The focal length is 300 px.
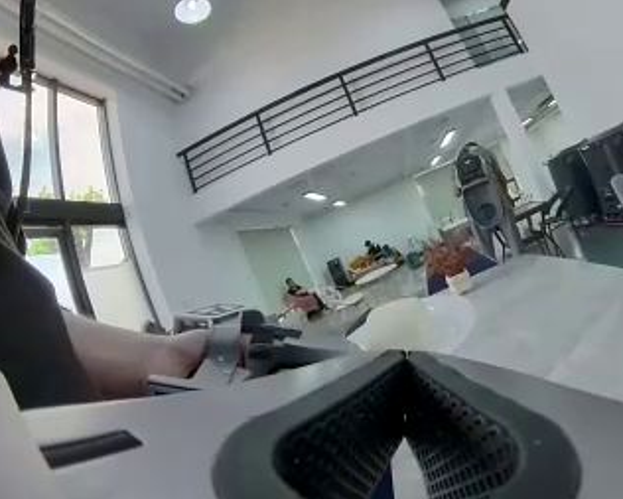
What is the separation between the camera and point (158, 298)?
3.989m

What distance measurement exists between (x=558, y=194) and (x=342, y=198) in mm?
5145

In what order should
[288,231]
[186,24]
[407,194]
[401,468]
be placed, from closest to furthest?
[401,468], [186,24], [407,194], [288,231]

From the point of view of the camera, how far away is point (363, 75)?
4.006 metres

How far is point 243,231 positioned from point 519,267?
19.330 feet

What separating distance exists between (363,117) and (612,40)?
11.043ft

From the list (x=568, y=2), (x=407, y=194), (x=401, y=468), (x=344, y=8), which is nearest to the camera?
(x=401, y=468)

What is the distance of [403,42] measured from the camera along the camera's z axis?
3788 millimetres

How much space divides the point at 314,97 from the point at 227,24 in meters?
2.293

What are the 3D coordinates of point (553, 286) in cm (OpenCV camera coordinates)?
(66.5, 13.0, 66.3)

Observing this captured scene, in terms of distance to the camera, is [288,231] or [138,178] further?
[288,231]

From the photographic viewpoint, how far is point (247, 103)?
15.219 ft

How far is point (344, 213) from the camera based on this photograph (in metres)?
7.480

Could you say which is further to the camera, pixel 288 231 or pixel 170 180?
pixel 288 231

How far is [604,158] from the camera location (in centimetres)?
194.7

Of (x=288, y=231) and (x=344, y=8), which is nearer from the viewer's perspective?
(x=344, y=8)

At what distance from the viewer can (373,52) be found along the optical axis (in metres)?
3.936

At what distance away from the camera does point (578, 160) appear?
2.470 meters

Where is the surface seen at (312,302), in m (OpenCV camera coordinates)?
(0.002, 1.211, 6.970)

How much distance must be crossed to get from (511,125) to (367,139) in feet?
7.149

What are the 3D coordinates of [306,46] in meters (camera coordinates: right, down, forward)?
(-0.249, -3.200, 4.230)

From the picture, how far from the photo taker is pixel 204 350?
26.6cm

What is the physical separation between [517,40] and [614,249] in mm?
3756
